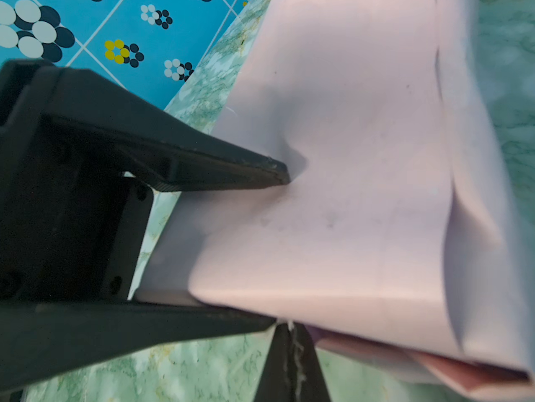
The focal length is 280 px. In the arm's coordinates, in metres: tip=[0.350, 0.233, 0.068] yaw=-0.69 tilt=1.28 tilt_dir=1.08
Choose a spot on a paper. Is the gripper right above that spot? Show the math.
Paper: at (308, 251)
Where the gripper would land: (285, 333)
Gap right in the picture ≈ 0.024 m
Gap up in the picture ≈ 0.010 m
Picture right, in the arm's axes = (cos(yaw), sin(yaw)) = (cos(-0.69), sin(-0.69)) = (0.771, -0.637)
Picture up, in the arm's axes = (-sin(yaw), cos(yaw)) = (0.637, 0.771)
Move = gap right * picture right + gap up * picture up = 0.024 * (0.771, -0.637) + 0.010 * (0.637, 0.771) = (0.025, -0.008) m
New position = tip + move = (0.350, 0.233) + (0.025, -0.008) = (0.375, 0.225) m
Distance to move = sqrt(0.025^2 + (-0.008)^2) = 0.026 m
Lined up (within 0.02 m)? 0.026 >= 0.02, so no
